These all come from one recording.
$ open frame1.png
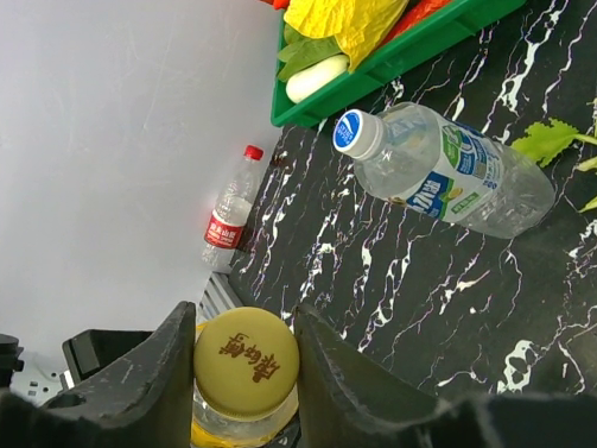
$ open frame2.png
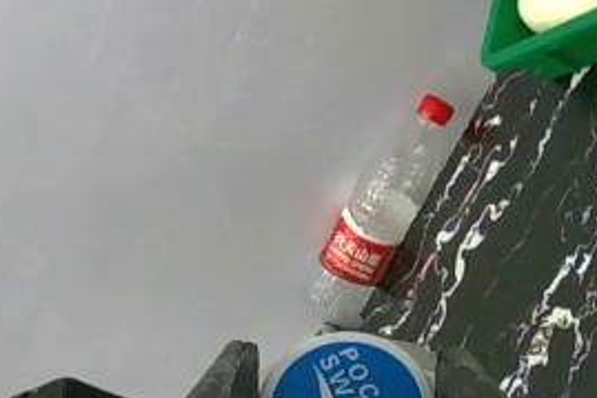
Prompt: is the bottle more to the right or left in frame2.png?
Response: Right

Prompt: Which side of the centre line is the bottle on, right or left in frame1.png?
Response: Right

